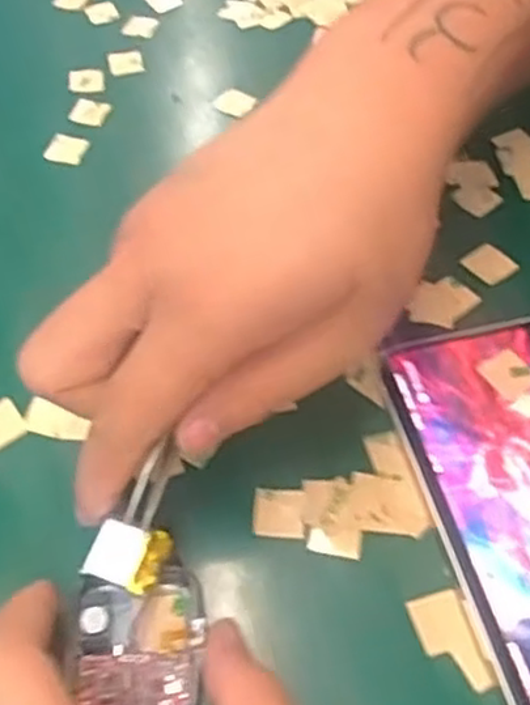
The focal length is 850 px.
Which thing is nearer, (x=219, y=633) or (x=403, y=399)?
(x=219, y=633)

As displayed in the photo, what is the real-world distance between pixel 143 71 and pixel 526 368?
0.745 feet

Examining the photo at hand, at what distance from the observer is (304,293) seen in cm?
22.3

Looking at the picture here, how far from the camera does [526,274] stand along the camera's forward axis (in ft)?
1.077

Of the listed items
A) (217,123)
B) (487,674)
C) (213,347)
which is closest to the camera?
(213,347)

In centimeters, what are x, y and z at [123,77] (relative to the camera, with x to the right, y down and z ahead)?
(-6.7, -13.1, 39.1)

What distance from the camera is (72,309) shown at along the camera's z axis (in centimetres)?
23.5

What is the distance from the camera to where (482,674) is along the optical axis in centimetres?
24.7

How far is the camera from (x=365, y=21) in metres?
0.263

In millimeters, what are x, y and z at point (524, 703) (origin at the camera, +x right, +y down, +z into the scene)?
(67, 91, 236)

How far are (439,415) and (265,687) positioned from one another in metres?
0.105

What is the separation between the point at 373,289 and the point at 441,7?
0.097 meters

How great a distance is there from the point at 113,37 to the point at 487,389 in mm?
258

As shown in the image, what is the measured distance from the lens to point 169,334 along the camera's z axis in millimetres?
219

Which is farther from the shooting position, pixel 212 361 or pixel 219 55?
pixel 219 55

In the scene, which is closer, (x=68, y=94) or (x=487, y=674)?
(x=487, y=674)

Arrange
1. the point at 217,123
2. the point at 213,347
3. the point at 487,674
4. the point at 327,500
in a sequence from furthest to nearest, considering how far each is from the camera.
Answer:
1. the point at 217,123
2. the point at 327,500
3. the point at 487,674
4. the point at 213,347

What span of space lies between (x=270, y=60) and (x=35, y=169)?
0.124m

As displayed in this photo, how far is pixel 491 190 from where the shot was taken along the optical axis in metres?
0.348

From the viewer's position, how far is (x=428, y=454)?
276mm

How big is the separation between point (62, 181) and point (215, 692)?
222 mm

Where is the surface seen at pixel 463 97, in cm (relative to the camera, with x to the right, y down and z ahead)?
(6.0, -7.7, 25.2)

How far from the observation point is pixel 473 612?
0.249 meters
